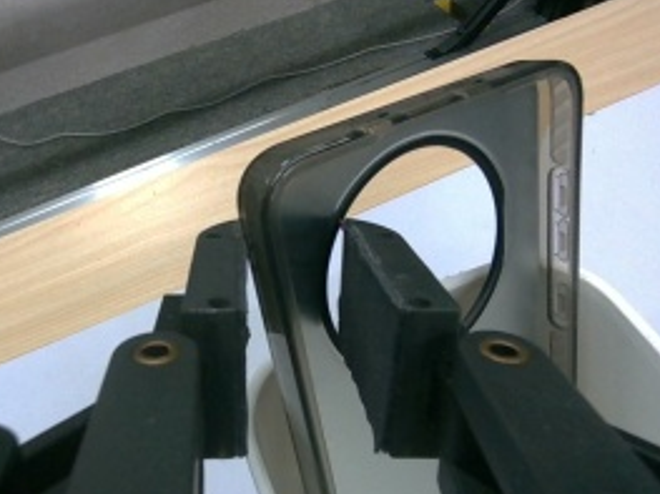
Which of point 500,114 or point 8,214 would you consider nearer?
point 500,114

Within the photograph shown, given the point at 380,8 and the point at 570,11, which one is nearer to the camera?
the point at 570,11

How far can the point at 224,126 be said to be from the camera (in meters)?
1.32

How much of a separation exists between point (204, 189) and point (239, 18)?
1428 mm

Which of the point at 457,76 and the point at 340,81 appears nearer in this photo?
the point at 457,76

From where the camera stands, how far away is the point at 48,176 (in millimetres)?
1231

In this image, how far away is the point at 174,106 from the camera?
136.5cm

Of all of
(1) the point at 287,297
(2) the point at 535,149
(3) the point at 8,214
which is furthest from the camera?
(3) the point at 8,214

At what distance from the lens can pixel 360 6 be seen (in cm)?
160.1

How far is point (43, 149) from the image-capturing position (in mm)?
1282

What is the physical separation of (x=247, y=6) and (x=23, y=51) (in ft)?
2.30

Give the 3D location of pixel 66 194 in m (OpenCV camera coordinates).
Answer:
(-0.619, -0.123, 1.201)

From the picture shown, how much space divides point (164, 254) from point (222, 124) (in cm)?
108.7

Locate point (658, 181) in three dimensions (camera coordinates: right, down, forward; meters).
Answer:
(0.163, -0.033, 0.298)

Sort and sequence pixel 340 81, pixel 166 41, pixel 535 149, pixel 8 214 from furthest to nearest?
pixel 166 41, pixel 340 81, pixel 8 214, pixel 535 149

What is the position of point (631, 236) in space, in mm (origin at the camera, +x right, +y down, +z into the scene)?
(139, -5, 277)

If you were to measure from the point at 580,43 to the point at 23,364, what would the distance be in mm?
402

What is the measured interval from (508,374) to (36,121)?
1.55 m

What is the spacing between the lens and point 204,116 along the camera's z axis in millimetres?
1340

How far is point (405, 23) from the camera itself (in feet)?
5.05

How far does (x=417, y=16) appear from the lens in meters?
1.56

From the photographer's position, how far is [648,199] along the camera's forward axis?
290 millimetres

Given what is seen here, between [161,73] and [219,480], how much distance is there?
142.2cm
